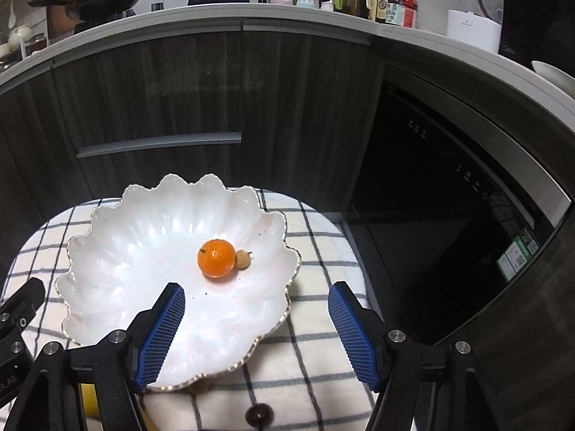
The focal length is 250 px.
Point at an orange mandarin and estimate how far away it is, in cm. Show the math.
Location: (217, 257)
Endpoints: (197, 259), (236, 259)
Span in pixels = 236 - 197 = 39 px
True span ≈ 4.7 cm
Depth = focal length × true span / span in pixels = 250 × 4.7 / 39 = 30.1 cm
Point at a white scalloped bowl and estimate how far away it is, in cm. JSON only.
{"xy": [155, 264], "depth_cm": 32.1}
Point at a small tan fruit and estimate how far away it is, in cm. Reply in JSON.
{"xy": [243, 258], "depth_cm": 30.7}
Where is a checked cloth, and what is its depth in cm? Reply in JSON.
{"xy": [313, 386], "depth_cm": 21.7}
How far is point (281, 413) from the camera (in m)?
0.196
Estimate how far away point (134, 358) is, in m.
0.065
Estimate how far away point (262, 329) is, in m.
0.221
